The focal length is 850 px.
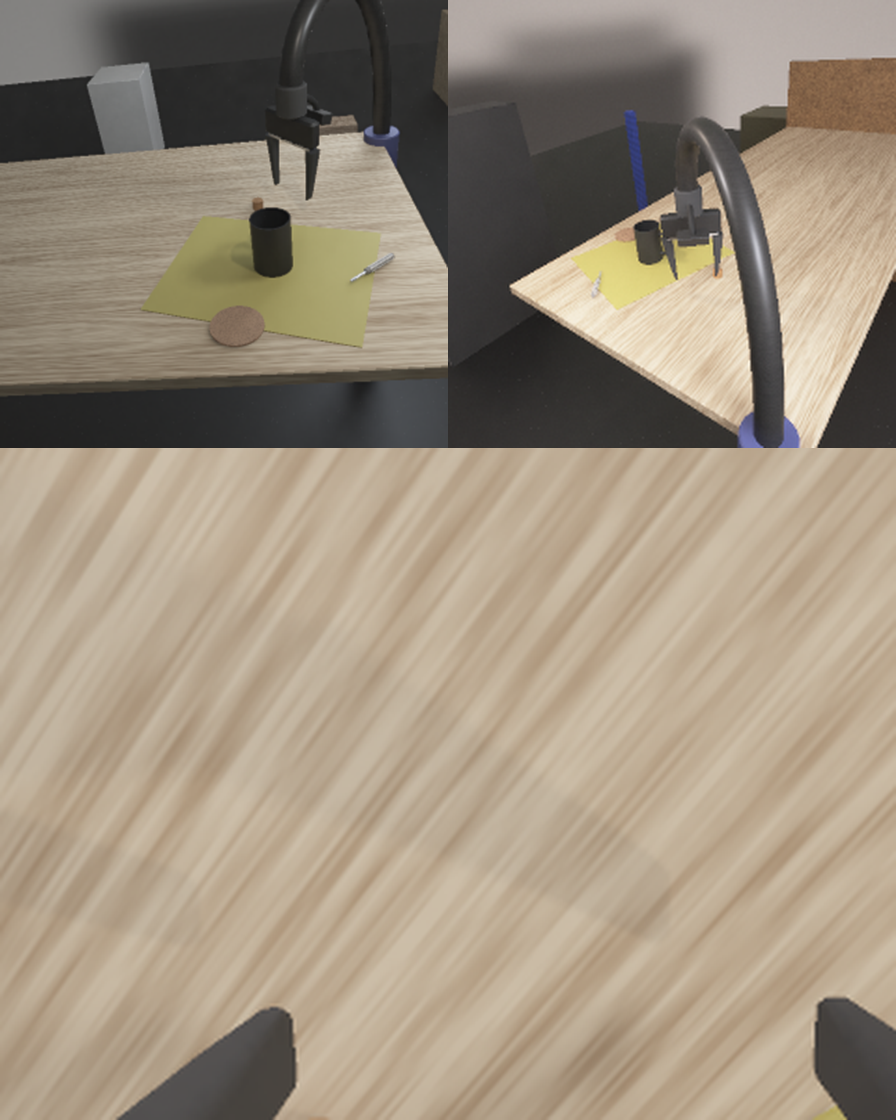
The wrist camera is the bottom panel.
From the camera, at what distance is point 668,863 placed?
17.7cm

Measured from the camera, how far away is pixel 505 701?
177mm

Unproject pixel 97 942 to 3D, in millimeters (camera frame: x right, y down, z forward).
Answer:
(-78, 36, 198)

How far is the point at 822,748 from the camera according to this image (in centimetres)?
16.9

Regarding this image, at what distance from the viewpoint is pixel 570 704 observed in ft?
0.574

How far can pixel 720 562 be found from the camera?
6.56 inches

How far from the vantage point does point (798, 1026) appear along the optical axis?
0.586 ft

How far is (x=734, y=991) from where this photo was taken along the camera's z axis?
0.589 feet

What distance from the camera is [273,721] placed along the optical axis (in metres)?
0.184

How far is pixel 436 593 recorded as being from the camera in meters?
0.175
